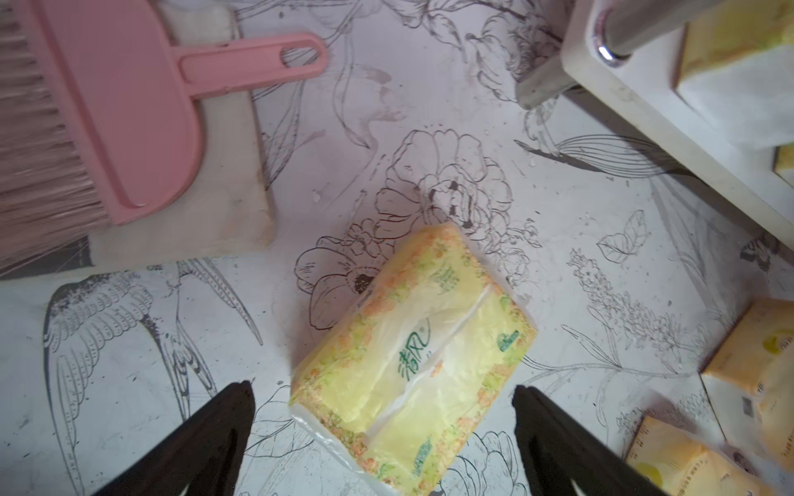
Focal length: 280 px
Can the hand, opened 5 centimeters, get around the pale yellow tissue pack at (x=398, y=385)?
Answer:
no
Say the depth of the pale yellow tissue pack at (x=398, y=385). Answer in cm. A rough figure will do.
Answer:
15 centimeters
